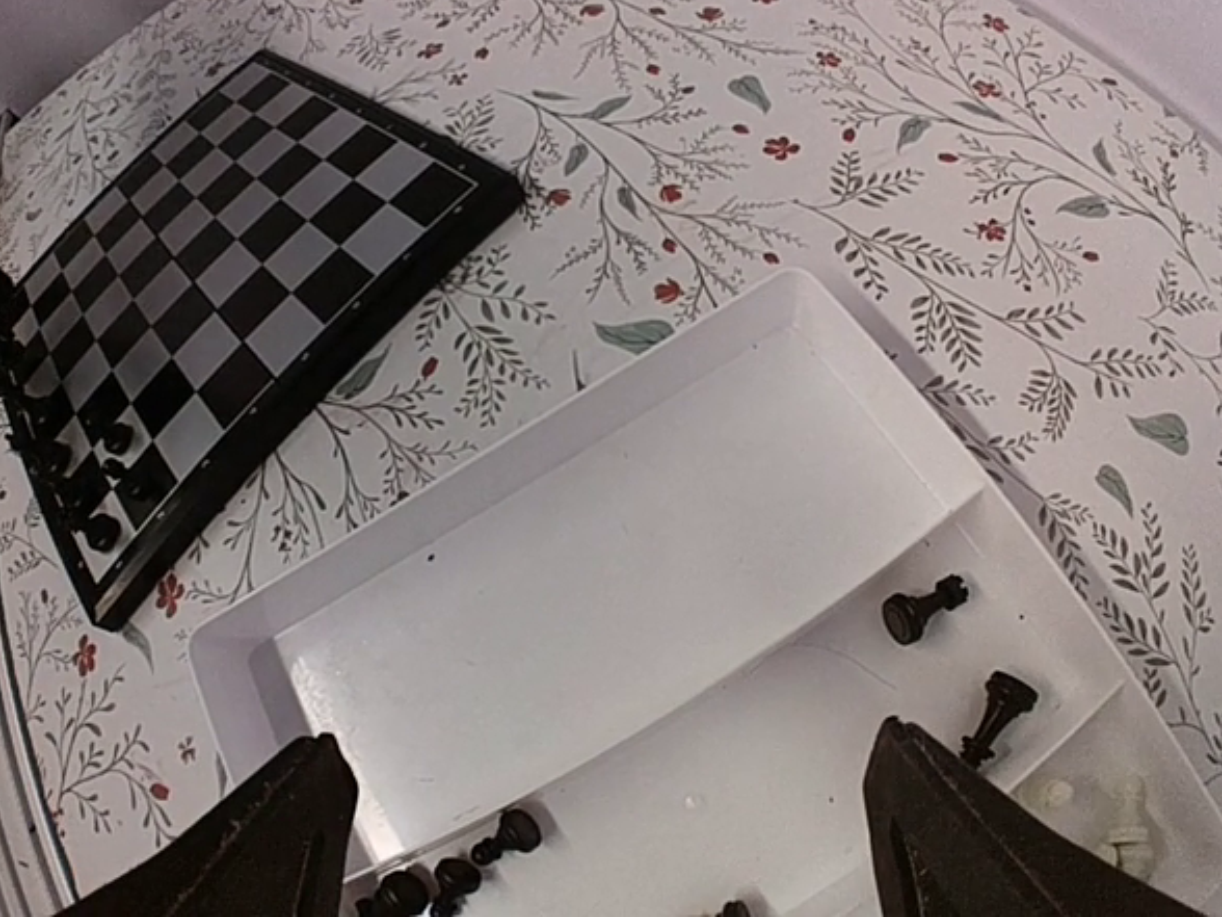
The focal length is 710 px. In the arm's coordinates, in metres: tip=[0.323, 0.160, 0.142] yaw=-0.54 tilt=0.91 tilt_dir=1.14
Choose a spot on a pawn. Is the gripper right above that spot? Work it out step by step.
Pawn: at (520, 834)
Going straight down, the gripper lands at: (664, 753)
Offset right in the picture ≈ -0.045 m
Offset up in the picture ≈ -0.026 m
Picture right, in the arm's axes = (cos(yaw), sin(yaw)) = (cos(-0.54), sin(-0.54)) = (0.858, -0.514)
Picture up, in the arm's axes = (-sin(yaw), cos(yaw)) = (0.514, 0.858)
Move = offset right · picture right + offset up · picture up = -0.045 · (0.858, -0.514) + (-0.026) · (0.514, 0.858) = (-0.052, 0.001) m
Goal = tip + move = (0.323, 0.160) + (-0.052, 0.001) = (0.271, 0.161) m
Distance to move = √((-0.052)² + 0.001²) = 0.052 m
Lined up (within 0.02 m)? 0.052 ≥ 0.02, so no
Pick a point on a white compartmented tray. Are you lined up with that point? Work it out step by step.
White compartmented tray: at (724, 506)
Going straight down, the gripper lands at: (664, 753)
Offset right in the picture ≈ 0.025 m
Offset up in the picture ≈ 0.084 m
Picture right, in the arm's axes = (cos(yaw), sin(yaw)) = (cos(-0.54), sin(-0.54)) = (0.858, -0.514)
Picture up, in the arm's axes = (-sin(yaw), cos(yaw)) = (0.514, 0.858)
Move = offset right · picture right + offset up · picture up = 0.025 · (0.858, -0.514) + 0.084 · (0.514, 0.858) = (0.065, 0.059) m
Goal = tip + move = (0.323, 0.160) + (0.065, 0.059) = (0.388, 0.219) m
Distance to move = √(0.065² + 0.059²) = 0.088 m
Lined up (within 0.02 m)? 0.088 ≥ 0.02, so no
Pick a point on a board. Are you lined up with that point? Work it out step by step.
Board: at (275, 231)
Going straight down, the gripper lands at: (664, 753)
Offset right in the picture ≈ -0.179 m
Offset up in the picture ≈ 0.237 m
Picture right, in the arm's axes = (cos(yaw), sin(yaw)) = (cos(-0.54), sin(-0.54)) = (0.858, -0.514)
Picture up, in the arm's axes = (-sin(yaw), cos(yaw)) = (0.514, 0.858)
Move = offset right · picture right + offset up · picture up = -0.179 · (0.858, -0.514) + 0.237 · (0.514, 0.858) = (-0.032, 0.295) m
Goal = tip + move = (0.323, 0.160) + (-0.032, 0.295) = (0.291, 0.455) m
Distance to move = √((-0.032)² + 0.295²) = 0.297 m
Lined up (within 0.02 m)? 0.297 ≥ 0.02, so no
